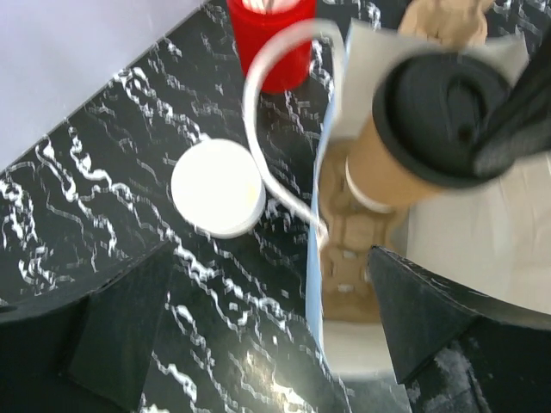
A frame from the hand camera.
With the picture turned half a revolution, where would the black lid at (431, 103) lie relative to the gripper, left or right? Left.
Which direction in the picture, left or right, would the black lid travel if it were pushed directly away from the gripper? Right.
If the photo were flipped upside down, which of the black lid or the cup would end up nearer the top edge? The black lid.
